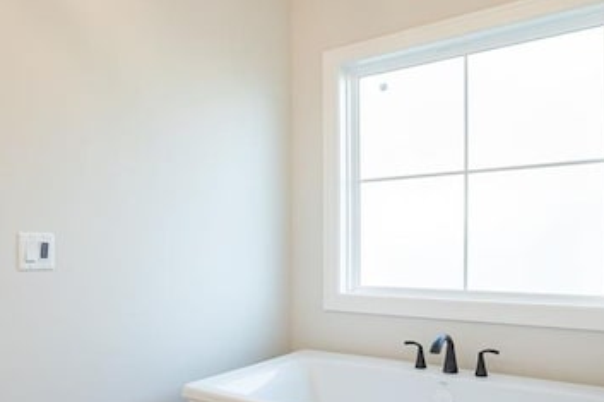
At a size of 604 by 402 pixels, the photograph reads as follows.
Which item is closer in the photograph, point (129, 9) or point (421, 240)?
point (129, 9)

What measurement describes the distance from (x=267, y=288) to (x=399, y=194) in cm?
82

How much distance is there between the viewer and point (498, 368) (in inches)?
87.4

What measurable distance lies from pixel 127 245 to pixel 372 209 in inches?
52.0

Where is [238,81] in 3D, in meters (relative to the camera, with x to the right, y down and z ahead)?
(-0.31, -0.57, 2.58)

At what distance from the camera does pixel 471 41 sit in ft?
8.25

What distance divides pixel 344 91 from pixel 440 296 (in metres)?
1.17

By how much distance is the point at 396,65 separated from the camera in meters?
2.74

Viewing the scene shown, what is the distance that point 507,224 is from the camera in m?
2.39

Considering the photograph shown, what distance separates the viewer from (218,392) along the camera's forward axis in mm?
1789

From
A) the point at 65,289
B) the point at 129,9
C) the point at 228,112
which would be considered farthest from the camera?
the point at 228,112

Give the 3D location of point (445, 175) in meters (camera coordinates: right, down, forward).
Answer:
(0.68, -0.11, 2.58)

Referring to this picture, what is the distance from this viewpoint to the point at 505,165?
2.42 metres

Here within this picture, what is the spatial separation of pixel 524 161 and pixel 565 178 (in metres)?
0.18

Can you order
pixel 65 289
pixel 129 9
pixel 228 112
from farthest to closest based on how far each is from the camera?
pixel 228 112
pixel 129 9
pixel 65 289

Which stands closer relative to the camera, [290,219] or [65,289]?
[65,289]

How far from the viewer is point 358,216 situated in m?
2.81

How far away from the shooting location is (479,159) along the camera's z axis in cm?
249

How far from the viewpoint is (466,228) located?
2.49 metres

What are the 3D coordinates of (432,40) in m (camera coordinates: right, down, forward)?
(0.59, -0.72, 2.53)

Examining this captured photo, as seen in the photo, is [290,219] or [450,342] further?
[290,219]

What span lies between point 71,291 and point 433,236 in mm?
1662

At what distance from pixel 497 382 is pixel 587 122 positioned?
112 centimetres
